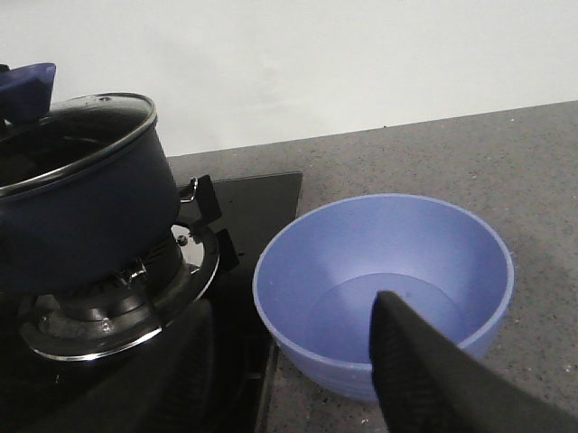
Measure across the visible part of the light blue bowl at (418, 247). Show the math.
True size ≈ 14.0 cm
Opposite edges: (272, 335), (501, 240)
Size in pixels = √((501 - 272)² + (335 - 240)²) = 248 px
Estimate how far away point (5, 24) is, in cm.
54.9
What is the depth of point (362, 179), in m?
0.490
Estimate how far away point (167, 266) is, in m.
0.376
